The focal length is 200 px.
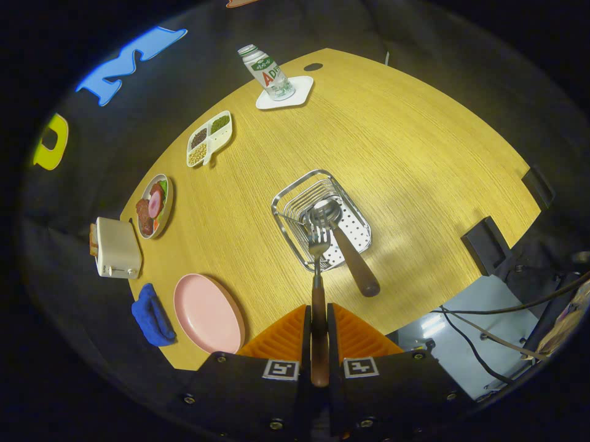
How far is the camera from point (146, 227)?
437mm

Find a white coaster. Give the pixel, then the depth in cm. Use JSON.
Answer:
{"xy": [297, 99], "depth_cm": 36.3}

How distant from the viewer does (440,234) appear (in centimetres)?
19.7

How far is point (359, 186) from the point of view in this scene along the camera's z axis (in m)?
0.26

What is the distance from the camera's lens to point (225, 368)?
58mm

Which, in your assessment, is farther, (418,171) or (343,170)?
(343,170)

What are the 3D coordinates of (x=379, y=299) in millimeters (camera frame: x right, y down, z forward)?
(98, 108, 207)

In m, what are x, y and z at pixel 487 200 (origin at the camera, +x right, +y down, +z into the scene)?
(0.252, -0.036, 0.174)

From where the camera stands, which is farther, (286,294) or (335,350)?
(286,294)

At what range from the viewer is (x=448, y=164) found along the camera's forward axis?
214mm

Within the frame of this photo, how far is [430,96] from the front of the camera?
25.4 centimetres

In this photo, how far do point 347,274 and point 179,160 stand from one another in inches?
21.98

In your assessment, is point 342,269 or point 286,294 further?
point 286,294

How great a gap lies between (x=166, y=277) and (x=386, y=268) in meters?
0.47

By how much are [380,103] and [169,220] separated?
1.801ft

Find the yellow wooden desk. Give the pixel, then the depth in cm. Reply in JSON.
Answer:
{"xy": [412, 153], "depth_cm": 24.3}

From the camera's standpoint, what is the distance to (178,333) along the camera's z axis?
13.70 inches

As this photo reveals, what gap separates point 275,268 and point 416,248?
0.19m

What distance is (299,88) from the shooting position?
0.37 meters
